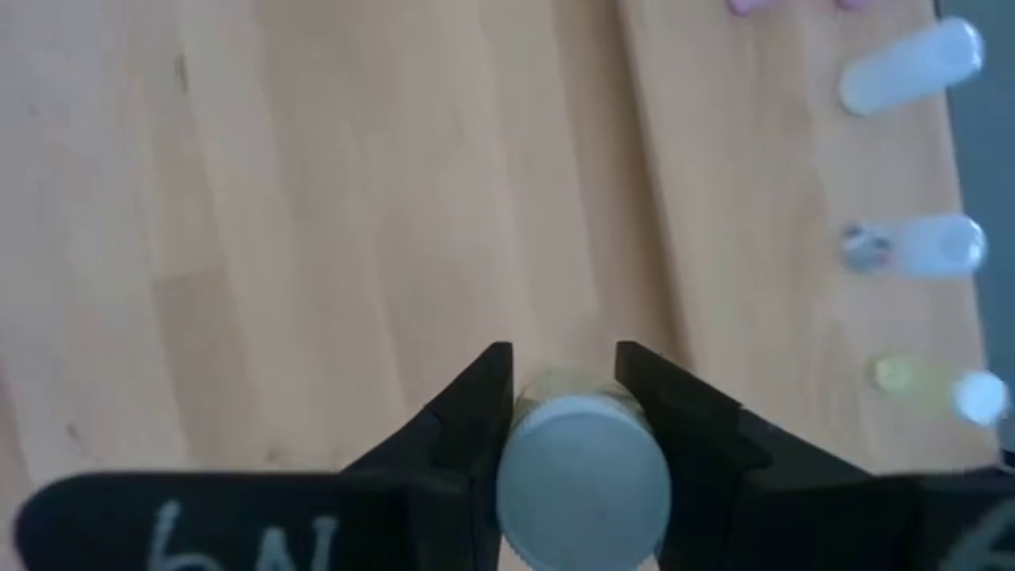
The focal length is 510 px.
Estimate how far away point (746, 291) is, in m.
0.315
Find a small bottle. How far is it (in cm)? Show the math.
Pixel: (928, 246)
Endpoints: (914, 218), (914, 276)
Apparent span = 276 - 218 = 58 px
Physical span ~ 3.3 cm
Distance from the camera = focal length * physical span / apparent span = 510 * 3.3 / 58 = 29.0 cm
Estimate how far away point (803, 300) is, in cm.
31.9
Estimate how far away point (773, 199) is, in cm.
31.5
